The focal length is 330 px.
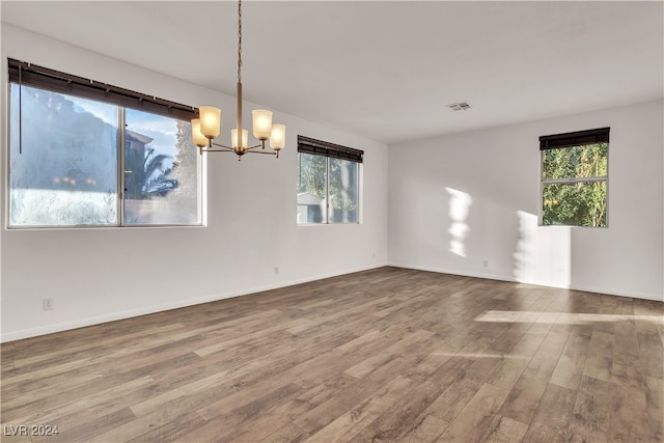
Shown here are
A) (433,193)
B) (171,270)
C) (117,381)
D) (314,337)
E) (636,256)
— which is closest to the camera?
(117,381)

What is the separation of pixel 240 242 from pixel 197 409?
276cm

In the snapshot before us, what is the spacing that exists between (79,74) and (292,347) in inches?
128

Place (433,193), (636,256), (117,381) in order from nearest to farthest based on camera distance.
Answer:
(117,381) < (636,256) < (433,193)

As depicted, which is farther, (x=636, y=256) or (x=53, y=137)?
(x=636, y=256)

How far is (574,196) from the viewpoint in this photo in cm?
504

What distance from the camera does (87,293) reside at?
10.6 ft

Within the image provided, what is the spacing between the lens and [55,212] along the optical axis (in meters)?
3.13

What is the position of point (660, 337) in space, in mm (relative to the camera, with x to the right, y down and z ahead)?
(3043, 1077, 3045)

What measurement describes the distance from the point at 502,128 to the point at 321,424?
5.60m

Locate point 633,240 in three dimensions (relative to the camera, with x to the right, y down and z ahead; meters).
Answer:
(4.15, 0.26, 4.53)

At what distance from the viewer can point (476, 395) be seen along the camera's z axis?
2.05 m

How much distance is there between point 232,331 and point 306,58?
2.77 meters

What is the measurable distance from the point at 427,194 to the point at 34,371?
6.09m

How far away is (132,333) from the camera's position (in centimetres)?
305

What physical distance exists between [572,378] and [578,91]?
138 inches

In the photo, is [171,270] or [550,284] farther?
[550,284]

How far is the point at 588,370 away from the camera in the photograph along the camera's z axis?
238cm

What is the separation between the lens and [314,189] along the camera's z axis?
577 cm

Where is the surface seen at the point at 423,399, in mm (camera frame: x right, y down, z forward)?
(561, 1090, 2006)

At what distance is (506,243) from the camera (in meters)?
5.61

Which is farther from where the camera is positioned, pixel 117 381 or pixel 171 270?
pixel 171 270

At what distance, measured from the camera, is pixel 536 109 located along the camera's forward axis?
4730 millimetres
